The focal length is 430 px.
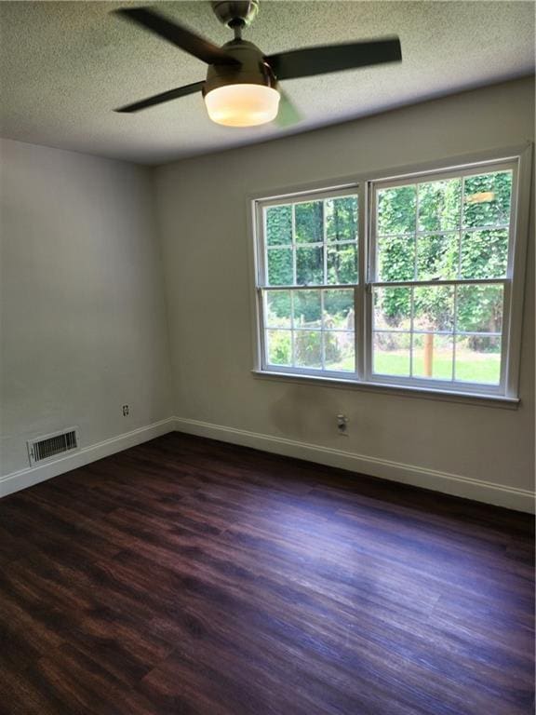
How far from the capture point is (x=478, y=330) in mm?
2752

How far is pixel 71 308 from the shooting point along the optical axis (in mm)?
3514

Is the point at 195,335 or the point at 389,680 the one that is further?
the point at 195,335

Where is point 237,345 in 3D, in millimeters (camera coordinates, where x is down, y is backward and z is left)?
(-105, -3865, 273)

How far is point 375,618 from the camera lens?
193 cm

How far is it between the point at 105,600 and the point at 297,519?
1.18 m

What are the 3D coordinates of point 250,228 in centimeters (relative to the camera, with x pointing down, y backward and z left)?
(-108, -357, 14)

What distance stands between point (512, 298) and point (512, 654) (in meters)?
1.84

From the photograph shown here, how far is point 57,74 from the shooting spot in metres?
2.11

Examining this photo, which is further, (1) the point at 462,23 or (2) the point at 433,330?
(2) the point at 433,330

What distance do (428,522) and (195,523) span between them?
4.80ft

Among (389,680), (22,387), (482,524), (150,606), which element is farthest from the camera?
(22,387)

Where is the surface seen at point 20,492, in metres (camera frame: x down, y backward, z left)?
(1.02, -3.23, 1.87)

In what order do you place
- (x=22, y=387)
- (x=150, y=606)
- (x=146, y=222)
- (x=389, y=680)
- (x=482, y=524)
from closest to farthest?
1. (x=389, y=680)
2. (x=150, y=606)
3. (x=482, y=524)
4. (x=22, y=387)
5. (x=146, y=222)

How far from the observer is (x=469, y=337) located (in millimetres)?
2785

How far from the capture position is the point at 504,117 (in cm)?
247

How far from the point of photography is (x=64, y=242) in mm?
3441

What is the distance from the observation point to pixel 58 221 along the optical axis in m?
3.39

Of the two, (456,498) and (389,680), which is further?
(456,498)

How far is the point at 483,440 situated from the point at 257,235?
2310 millimetres

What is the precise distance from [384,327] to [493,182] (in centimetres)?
111

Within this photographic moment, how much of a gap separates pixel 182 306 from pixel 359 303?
5.98 feet

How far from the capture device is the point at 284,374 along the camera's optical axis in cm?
359
